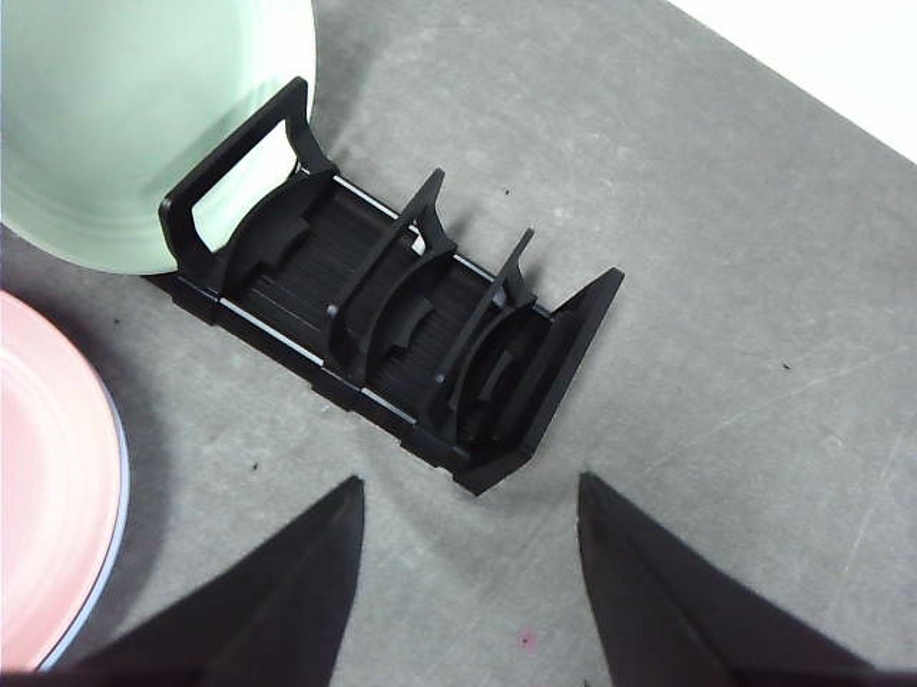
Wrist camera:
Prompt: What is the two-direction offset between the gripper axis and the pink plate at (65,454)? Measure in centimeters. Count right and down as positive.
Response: [-18.2, 8.0]

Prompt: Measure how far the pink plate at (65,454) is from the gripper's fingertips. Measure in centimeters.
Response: 24.8

